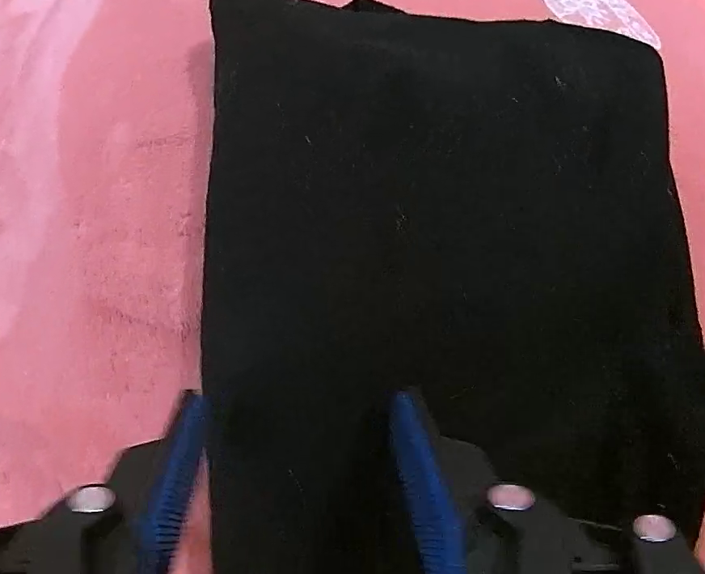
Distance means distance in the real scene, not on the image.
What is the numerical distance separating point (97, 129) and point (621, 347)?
0.805 ft

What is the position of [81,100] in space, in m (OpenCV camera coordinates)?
(-0.140, -0.098, 0.223)

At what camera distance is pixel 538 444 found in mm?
142

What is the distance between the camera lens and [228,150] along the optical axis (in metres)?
0.163

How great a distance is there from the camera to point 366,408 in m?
0.138

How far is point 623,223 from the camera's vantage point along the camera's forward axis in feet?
0.542

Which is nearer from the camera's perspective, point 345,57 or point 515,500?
point 515,500

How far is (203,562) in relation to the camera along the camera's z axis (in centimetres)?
16.2

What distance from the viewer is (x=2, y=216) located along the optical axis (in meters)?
0.201

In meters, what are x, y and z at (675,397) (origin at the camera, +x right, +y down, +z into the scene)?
(0.108, 0.037, 0.139)

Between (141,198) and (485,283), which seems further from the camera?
(141,198)

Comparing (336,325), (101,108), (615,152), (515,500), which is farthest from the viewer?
(101,108)

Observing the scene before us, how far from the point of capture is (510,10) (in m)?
0.270

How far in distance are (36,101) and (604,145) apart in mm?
283

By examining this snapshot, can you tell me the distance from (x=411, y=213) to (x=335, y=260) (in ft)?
0.095

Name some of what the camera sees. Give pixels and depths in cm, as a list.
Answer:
- black garment [443, 253]: 15.3 cm

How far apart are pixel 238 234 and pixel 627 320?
0.441 feet

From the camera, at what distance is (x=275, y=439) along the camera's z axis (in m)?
0.134
